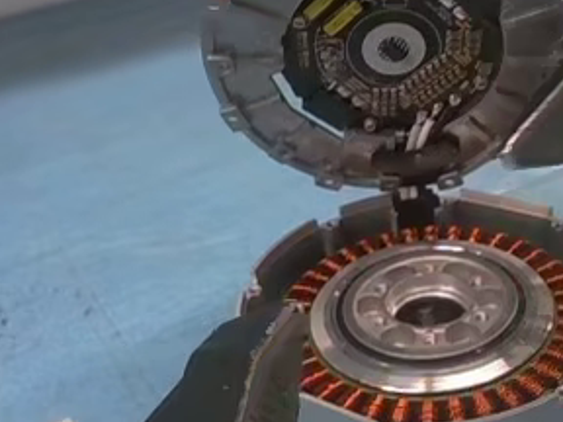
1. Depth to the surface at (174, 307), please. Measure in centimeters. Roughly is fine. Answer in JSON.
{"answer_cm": 25}
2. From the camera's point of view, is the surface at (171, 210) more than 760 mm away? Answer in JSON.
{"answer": false}
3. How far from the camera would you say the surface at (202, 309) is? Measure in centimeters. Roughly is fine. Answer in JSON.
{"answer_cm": 25}
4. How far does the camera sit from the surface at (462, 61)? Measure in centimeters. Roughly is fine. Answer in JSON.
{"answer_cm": 18}
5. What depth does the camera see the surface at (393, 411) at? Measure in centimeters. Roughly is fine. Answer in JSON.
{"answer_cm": 16}
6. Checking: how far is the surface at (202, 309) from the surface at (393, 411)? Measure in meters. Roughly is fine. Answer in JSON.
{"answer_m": 0.10}
